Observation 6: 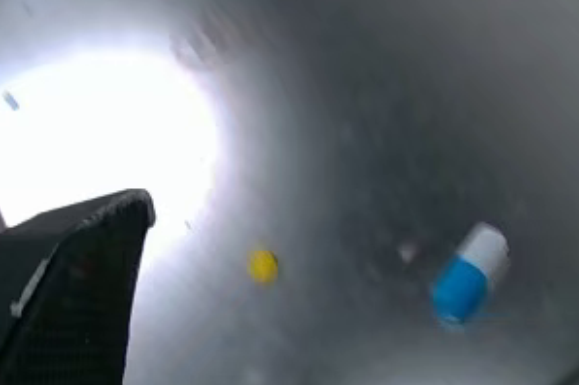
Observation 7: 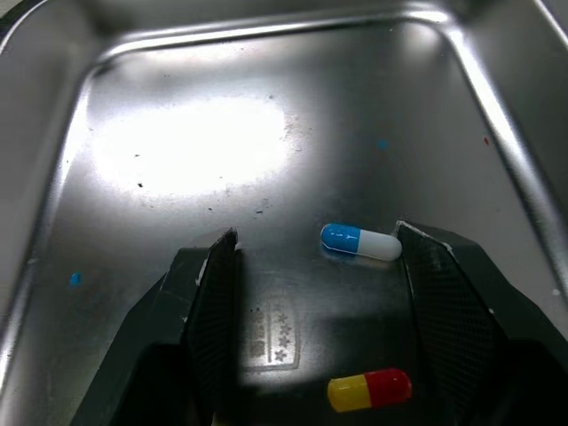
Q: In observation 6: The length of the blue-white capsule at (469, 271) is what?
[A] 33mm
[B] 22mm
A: B
